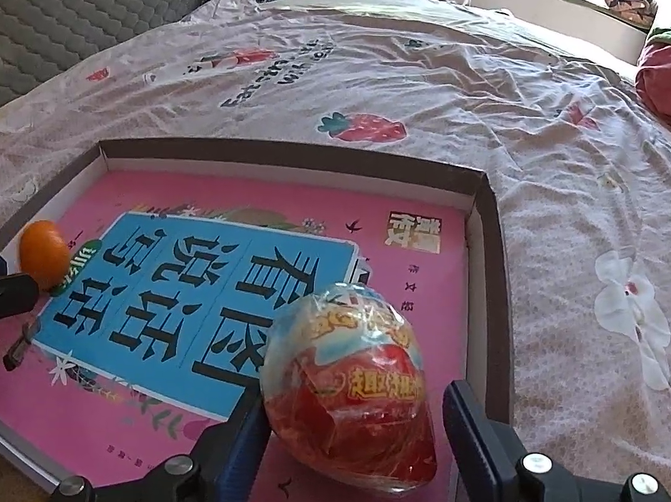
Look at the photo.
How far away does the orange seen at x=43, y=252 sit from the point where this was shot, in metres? approx. 0.159 m
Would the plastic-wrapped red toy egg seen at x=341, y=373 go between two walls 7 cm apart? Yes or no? yes
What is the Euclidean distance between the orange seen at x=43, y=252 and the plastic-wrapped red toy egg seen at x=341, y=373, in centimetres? approx. 18.7 cm
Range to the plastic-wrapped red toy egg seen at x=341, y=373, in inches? approx. 3.8 in
